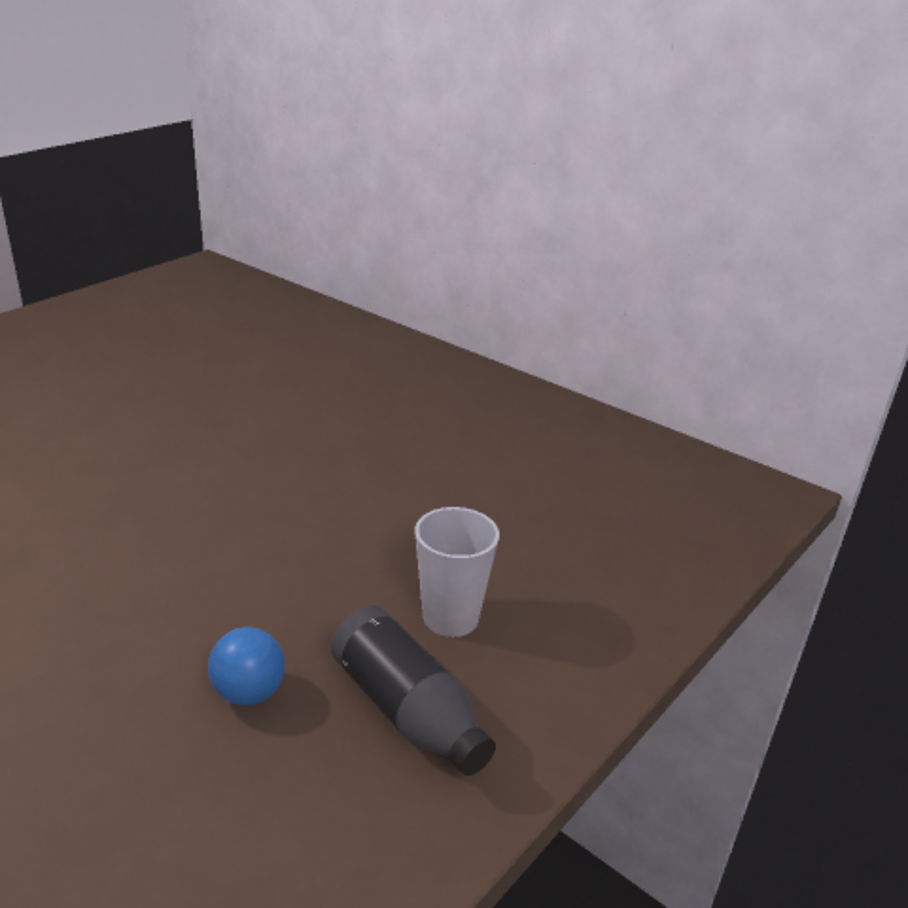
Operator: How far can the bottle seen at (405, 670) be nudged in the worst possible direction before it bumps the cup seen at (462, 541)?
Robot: 3.7 cm
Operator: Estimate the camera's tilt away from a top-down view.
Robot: 58°
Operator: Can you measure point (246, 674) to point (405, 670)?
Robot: 11.4 cm
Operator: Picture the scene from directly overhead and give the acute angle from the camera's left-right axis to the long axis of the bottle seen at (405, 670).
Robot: 51°
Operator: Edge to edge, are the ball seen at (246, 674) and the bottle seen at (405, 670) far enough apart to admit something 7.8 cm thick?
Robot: No
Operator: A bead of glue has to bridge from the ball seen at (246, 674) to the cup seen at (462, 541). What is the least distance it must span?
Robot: 12.6 cm
